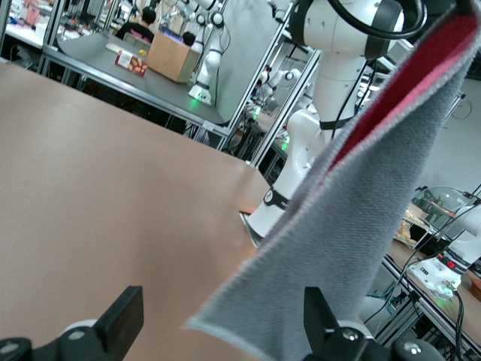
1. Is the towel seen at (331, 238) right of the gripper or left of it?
right
